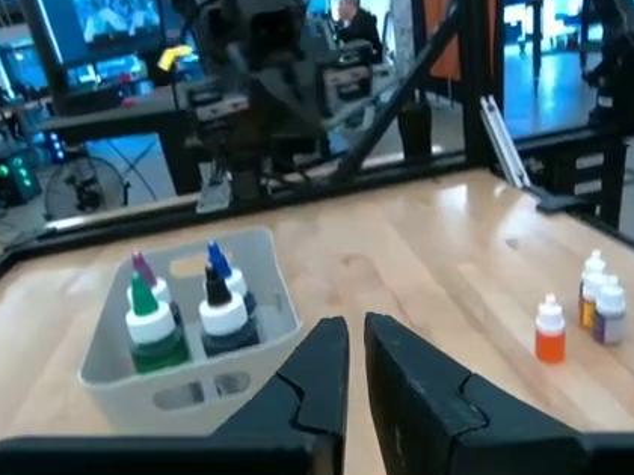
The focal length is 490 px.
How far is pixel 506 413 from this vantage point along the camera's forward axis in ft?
0.21

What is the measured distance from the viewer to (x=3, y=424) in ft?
1.25

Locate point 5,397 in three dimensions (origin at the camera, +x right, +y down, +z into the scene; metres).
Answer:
(-0.270, 0.139, 0.412)

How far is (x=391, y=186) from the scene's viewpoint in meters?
0.76

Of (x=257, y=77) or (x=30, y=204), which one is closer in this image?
(x=257, y=77)

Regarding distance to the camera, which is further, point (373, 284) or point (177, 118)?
point (177, 118)

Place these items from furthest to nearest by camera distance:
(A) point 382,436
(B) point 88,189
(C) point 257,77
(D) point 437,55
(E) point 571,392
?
(B) point 88,189
(D) point 437,55
(C) point 257,77
(E) point 571,392
(A) point 382,436

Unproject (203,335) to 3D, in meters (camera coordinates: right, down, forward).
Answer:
(-0.070, 0.060, 0.297)

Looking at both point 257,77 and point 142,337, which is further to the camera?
point 257,77

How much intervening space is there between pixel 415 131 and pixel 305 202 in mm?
236

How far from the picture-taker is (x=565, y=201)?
58.5 centimetres

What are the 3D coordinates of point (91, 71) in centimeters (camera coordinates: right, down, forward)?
(-58.7, -43.2, 125.4)

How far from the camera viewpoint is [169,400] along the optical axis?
11.36 inches

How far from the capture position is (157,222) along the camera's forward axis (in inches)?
29.09

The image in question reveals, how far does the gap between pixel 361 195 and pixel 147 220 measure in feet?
1.10

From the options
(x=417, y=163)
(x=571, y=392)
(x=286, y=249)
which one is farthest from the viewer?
(x=417, y=163)

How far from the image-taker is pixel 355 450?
11.96 inches

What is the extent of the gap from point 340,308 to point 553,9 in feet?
15.89

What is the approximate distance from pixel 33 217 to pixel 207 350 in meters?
4.12

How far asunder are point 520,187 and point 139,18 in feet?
4.14

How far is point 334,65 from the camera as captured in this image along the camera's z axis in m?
0.47

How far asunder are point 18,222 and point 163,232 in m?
3.70

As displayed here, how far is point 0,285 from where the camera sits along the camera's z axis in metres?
0.65
